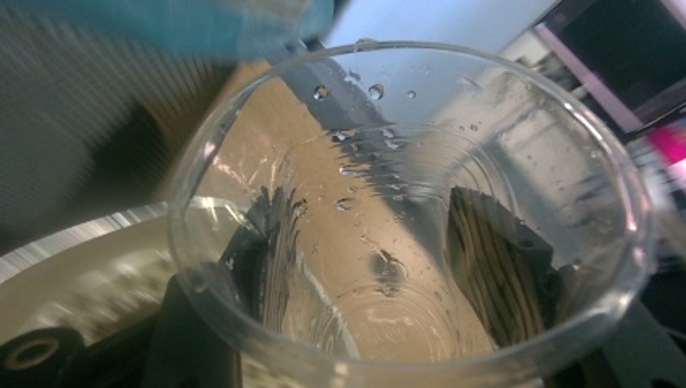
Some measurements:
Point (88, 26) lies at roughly 89 millimetres from the camera.
